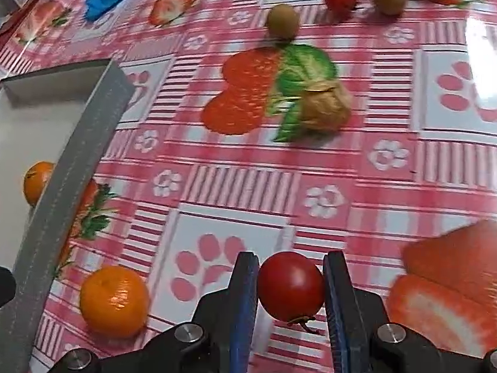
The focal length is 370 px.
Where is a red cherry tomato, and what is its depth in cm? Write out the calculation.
Location: (288, 278)
Edge pixels: (291, 251), (291, 322)
Size in pixels = 322 - 251 = 71 px
Physical size ~ 2.3 cm
Distance = focal length * physical size / size in pixels = 370 * 2.3 / 71 = 12.0 cm
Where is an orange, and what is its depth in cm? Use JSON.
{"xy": [112, 302], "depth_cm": 15.6}
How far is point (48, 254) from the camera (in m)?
0.197
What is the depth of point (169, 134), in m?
0.234
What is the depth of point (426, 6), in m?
0.234
